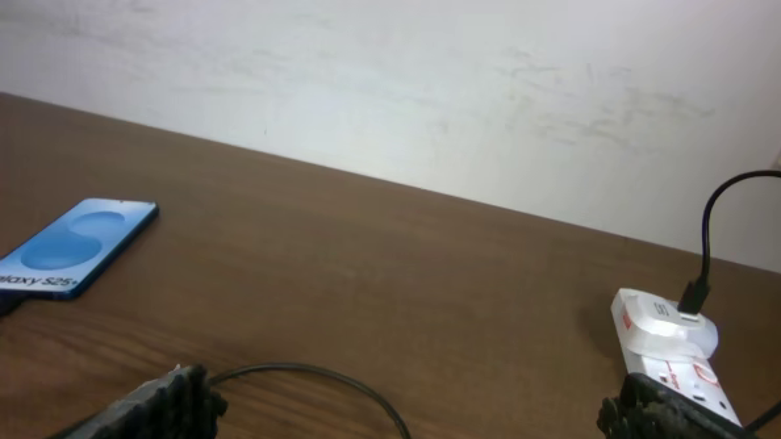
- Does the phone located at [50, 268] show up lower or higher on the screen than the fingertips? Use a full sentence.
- In the photo, the phone located at [50, 268] appears higher than the fingertips.
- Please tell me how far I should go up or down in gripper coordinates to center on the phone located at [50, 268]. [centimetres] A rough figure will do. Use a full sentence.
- The up/down offset of the phone located at [50, 268] from the tool axis, in the gripper frame, is 10 centimetres down.
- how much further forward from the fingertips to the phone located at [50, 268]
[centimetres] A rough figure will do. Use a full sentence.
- Along the tool axis, the phone located at [50, 268] sits beyond the tool tip by 23 centimetres.
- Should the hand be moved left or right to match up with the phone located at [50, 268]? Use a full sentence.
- The side of the gripper that the phone located at [50, 268] is on is the left.
